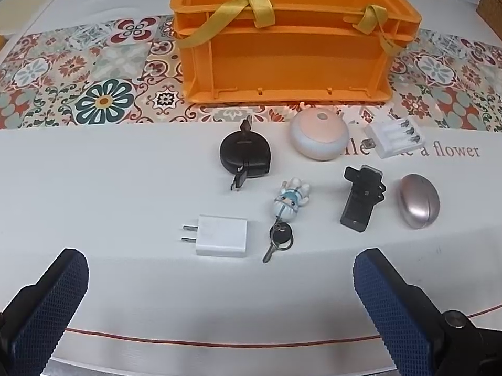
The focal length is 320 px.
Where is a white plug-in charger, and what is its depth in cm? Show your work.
Location: (220, 235)
Edges: (213, 255), (216, 216)
Size in the image = √((216 − 213)² + (255 − 216)²) = 39 px
Actual size ≈ 3.7 cm
Depth = focal length × actual size / size in the image = 320 × 3.7 / 39 = 30.4 cm
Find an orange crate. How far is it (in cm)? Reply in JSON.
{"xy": [310, 55], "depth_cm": 36.8}
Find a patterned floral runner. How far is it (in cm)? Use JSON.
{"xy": [112, 72], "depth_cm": 48.0}
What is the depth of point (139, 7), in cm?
61.7
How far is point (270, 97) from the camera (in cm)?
40.7
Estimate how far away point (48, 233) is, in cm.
32.0
